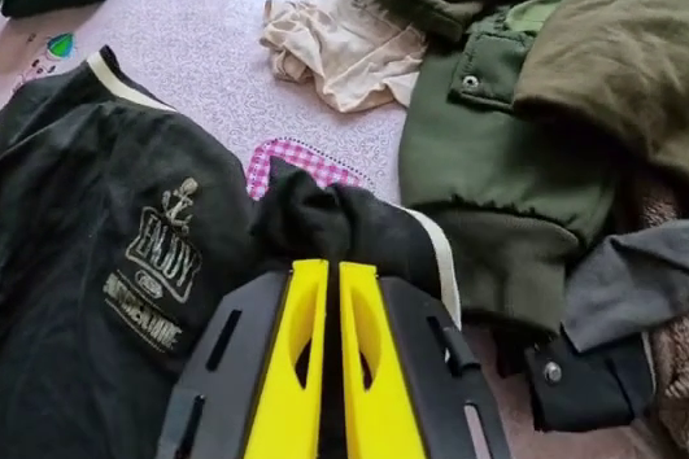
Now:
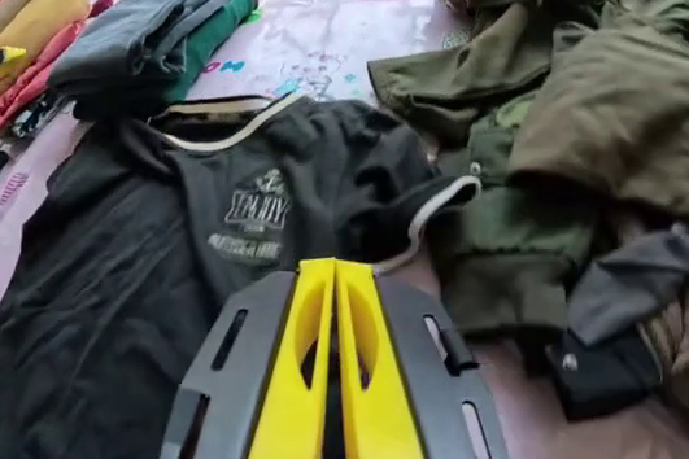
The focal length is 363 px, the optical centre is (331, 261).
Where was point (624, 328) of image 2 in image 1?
[626, 335]
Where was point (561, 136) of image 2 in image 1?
[592, 62]
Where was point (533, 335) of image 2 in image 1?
[516, 331]
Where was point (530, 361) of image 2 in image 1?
[503, 357]
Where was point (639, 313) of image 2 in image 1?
[647, 320]
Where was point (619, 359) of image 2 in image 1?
[610, 371]
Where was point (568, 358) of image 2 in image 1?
[552, 366]
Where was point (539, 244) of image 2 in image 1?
[541, 206]
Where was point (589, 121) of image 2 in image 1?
[632, 49]
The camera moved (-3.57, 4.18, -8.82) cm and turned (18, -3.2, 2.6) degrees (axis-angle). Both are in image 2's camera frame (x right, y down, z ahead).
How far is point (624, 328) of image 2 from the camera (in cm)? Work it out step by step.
Same point in image 1: (626, 335)
Lens distortion: too large to triangulate
Depth by eye ≈ 25.3 cm
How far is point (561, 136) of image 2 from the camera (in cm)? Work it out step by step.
Same point in image 1: (592, 62)
Lens distortion: too large to triangulate
Depth by eye ≈ 31.5 cm
